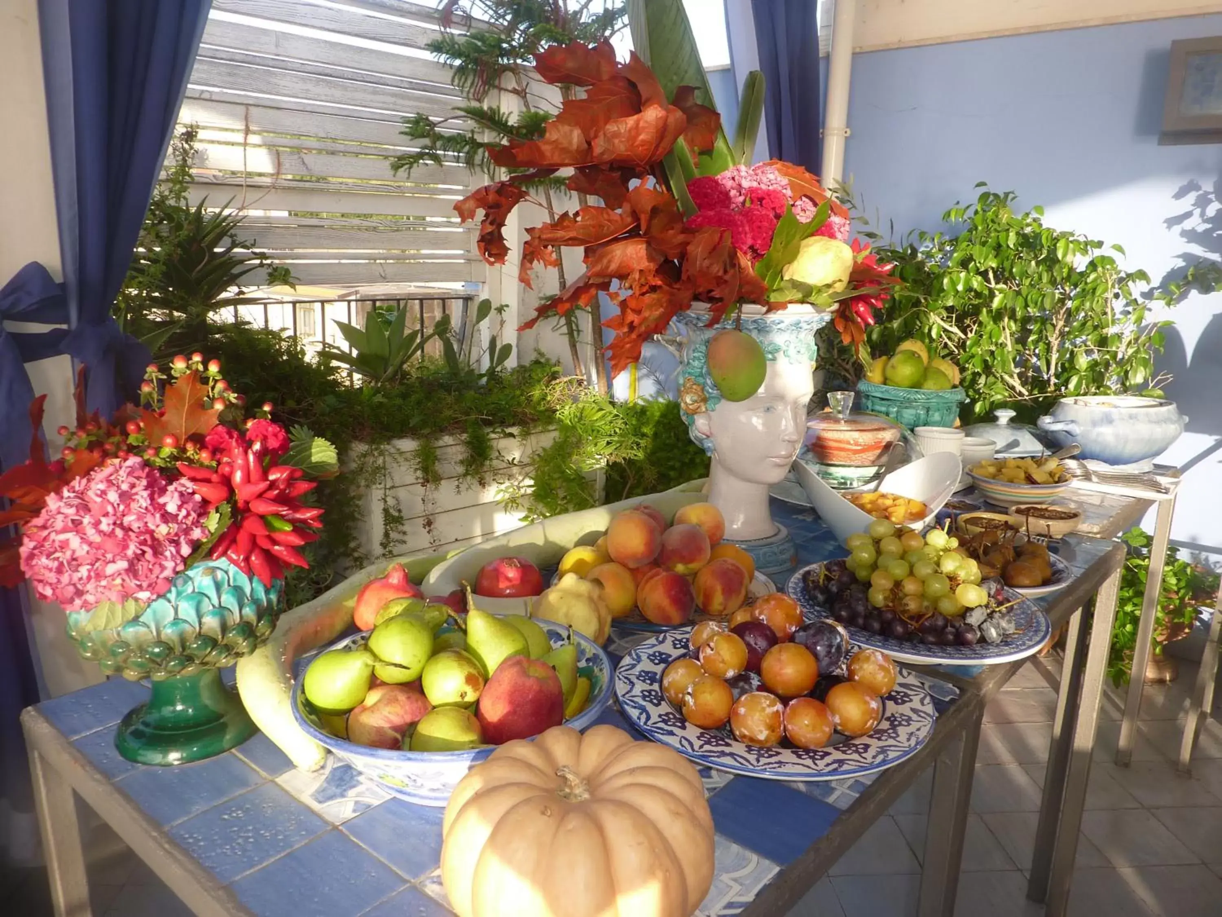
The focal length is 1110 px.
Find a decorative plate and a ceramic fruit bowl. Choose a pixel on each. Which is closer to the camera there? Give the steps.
Decorative plate: at (774, 759), depth ≈ 121.1 cm
Ceramic fruit bowl: at (444, 764), depth ≈ 109.8 cm
Comparison: 109.8 < 121.1
Closer: ceramic fruit bowl
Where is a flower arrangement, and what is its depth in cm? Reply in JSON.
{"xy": [671, 210], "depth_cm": 155.2}
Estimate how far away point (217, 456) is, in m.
1.216
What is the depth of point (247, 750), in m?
1.270
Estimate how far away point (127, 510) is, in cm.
112.7
